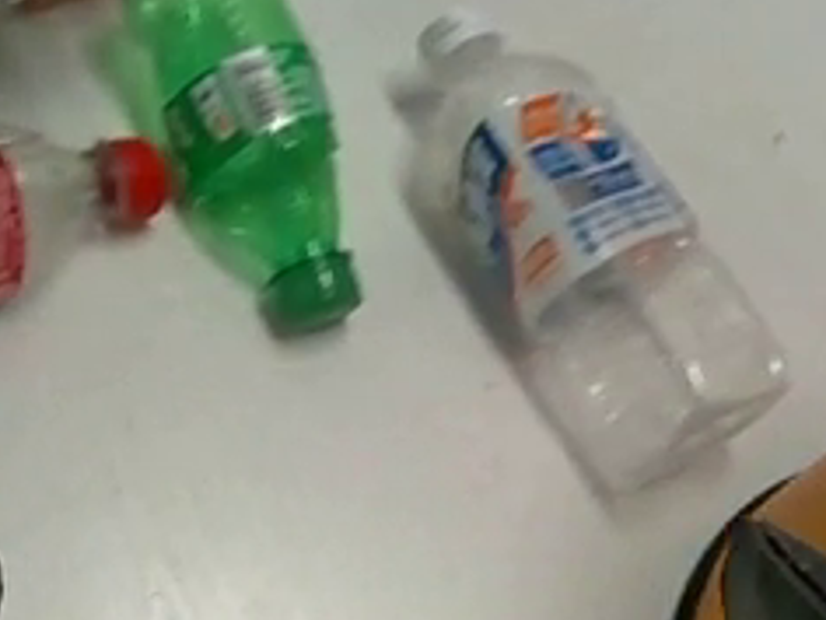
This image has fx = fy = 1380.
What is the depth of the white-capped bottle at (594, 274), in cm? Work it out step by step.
Real span ≈ 19.5 cm
Opposite edges: (431, 25), (707, 447)
Span in the image = sqrt((707 - 431)^2 + (447 - 25)^2) = 504 px
Depth = focal length * real span / span in the image = 1380 * 19.5 / 504 = 53.4 cm
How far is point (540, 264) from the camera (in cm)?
48.8
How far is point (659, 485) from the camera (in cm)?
51.5
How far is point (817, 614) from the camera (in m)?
0.122
